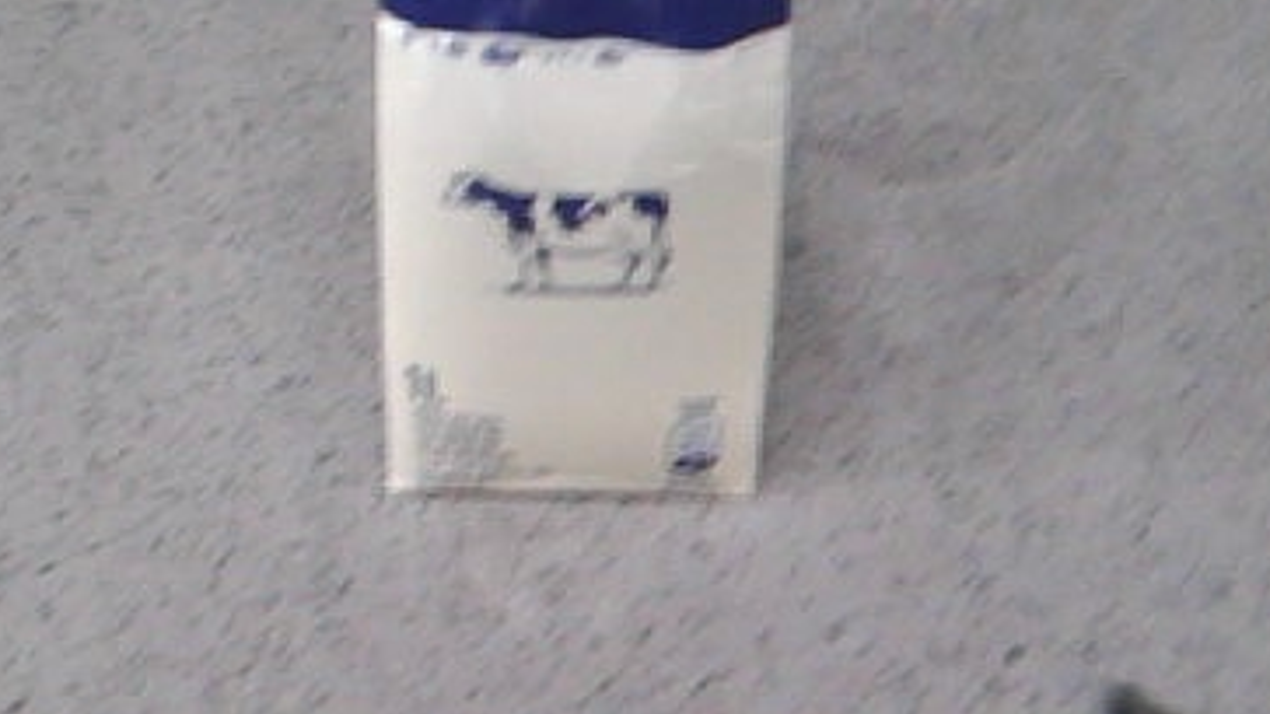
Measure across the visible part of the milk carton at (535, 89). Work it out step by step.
Physical size: about 6.6 cm
Opposite edges: (374, 86), (787, 95)
Size in pixels = sqrt((787 - 374)^2 + (95 - 86)^2) = 413 px
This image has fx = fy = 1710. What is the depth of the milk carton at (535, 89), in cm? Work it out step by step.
Distance = focal length * physical size / size in pixels = 1710 * 6.6 / 413 = 27.3 cm
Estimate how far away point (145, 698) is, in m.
0.310
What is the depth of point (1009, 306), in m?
0.394
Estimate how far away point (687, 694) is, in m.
0.312
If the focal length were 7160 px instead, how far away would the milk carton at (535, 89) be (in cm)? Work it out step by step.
Distance = focal length * physical size / size in pixels = 7160 * 6.6 / 413 = 114.4 cm
